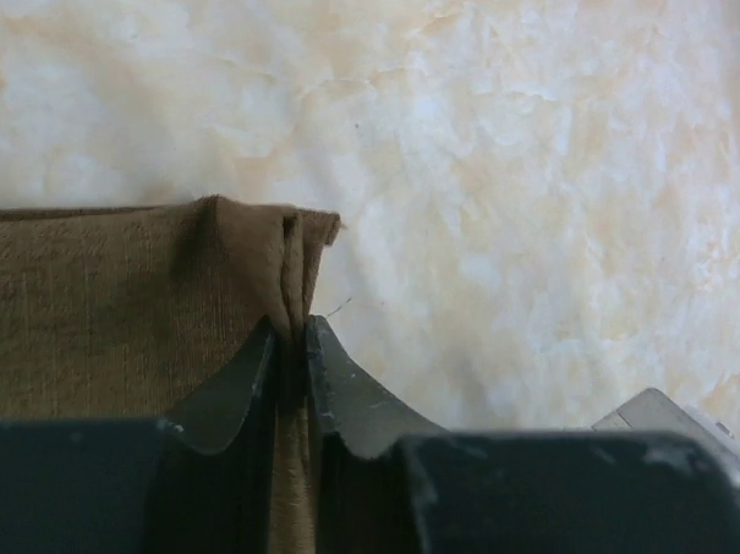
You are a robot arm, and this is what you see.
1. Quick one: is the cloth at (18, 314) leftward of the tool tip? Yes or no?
Yes.
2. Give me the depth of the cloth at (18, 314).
148 mm.
